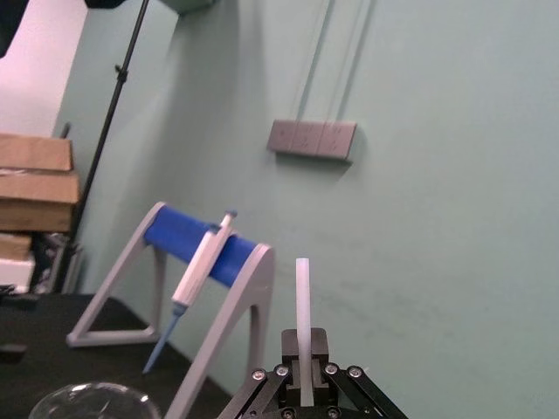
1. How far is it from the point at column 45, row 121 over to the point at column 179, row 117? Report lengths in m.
The point at column 45, row 121 and the point at column 179, row 117 are 1.570 m apart.
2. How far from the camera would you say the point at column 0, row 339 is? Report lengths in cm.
The range from the camera to the point at column 0, row 339 is 53.8 cm.
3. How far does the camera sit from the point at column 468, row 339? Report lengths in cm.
The point at column 468, row 339 is at a depth of 61.5 cm.
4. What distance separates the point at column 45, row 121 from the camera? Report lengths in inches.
The camera is separated from the point at column 45, row 121 by 91.4 in.
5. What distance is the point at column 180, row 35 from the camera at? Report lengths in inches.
Along the camera's viewing axis, the point at column 180, row 35 is 58.1 in out.
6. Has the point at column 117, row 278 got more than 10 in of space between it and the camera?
Yes
